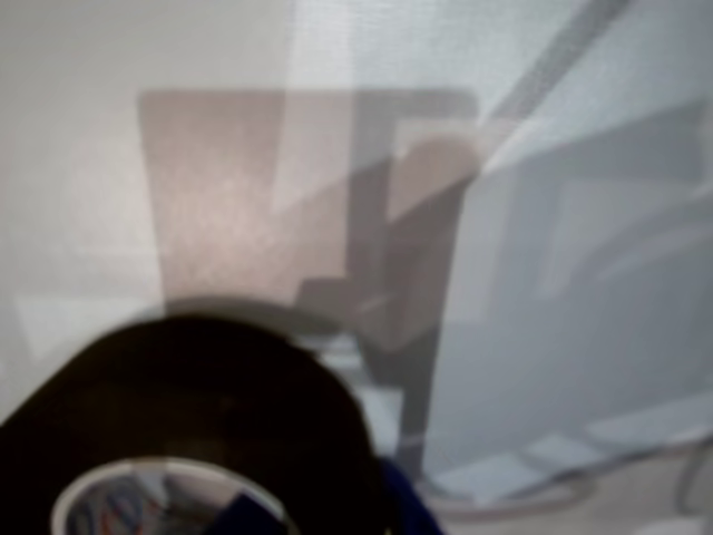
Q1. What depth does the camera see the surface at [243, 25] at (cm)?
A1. 8.3 centimetres

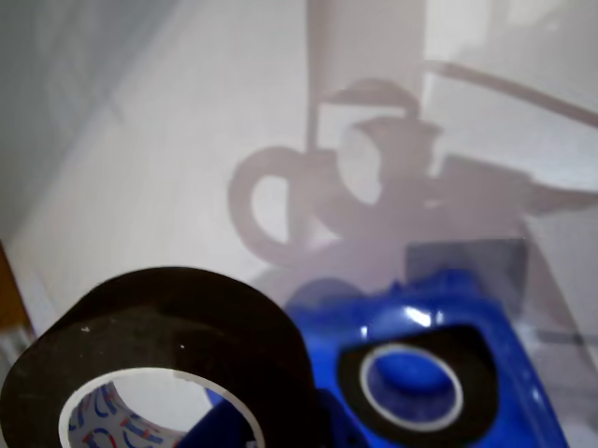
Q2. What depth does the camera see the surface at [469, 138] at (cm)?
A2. 13.2 centimetres

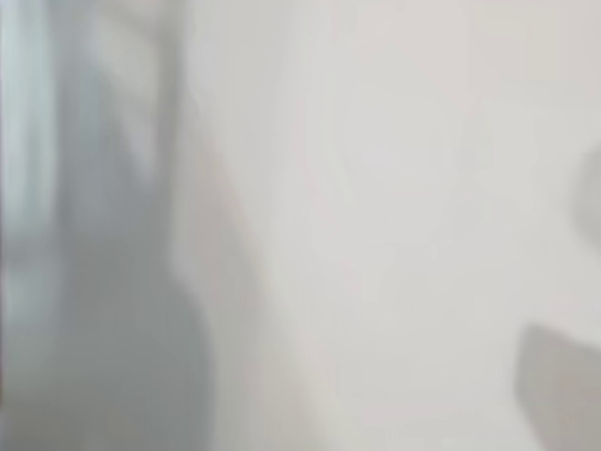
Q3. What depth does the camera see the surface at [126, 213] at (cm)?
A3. 30.5 centimetres

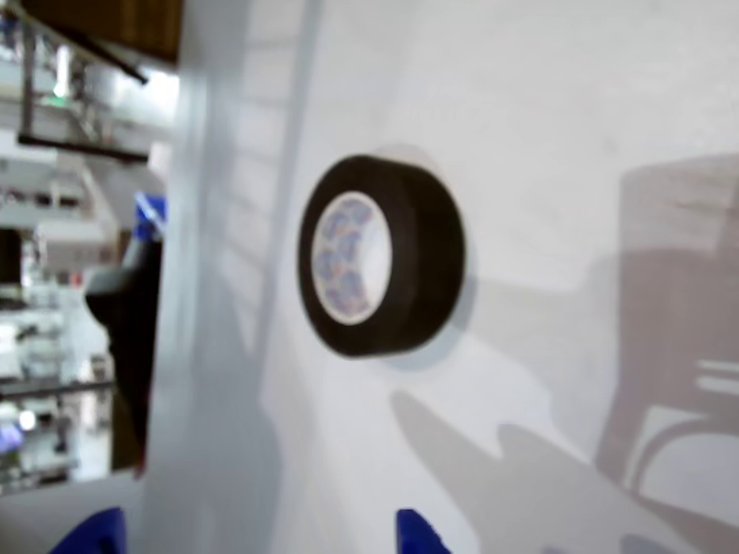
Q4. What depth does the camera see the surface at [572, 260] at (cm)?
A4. 10.9 centimetres

